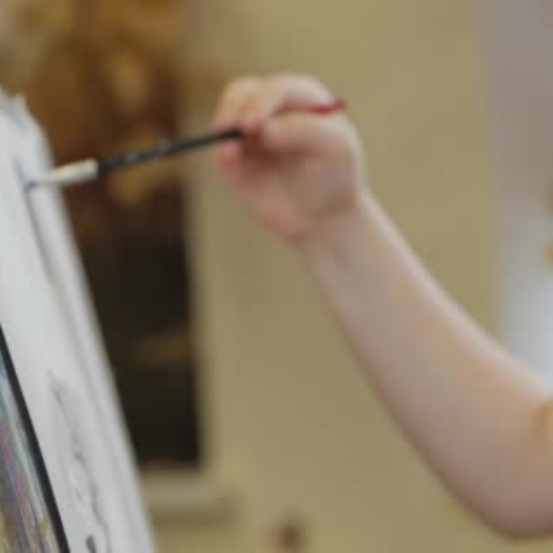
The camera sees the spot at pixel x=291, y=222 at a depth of 46.9 inches.
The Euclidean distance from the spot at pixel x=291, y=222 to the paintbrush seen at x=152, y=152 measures 5.2 inches.
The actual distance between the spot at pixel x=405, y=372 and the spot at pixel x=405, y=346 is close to 0.6 inches.
